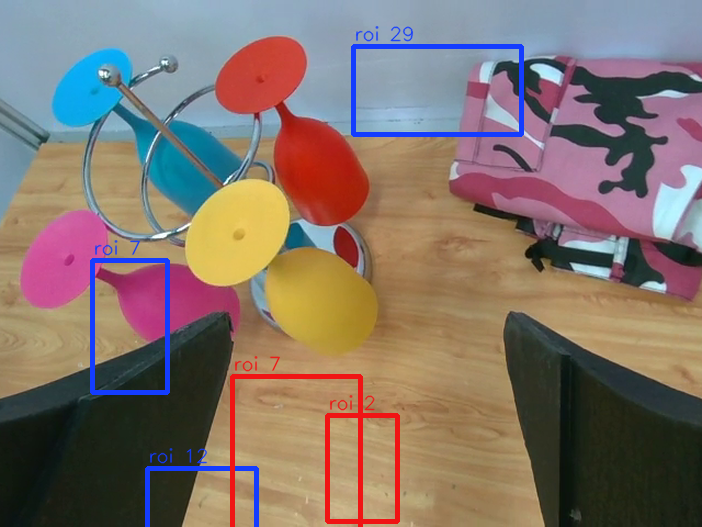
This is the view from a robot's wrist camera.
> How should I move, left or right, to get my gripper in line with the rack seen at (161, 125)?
Left.
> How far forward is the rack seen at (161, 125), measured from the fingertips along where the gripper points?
20.9cm.
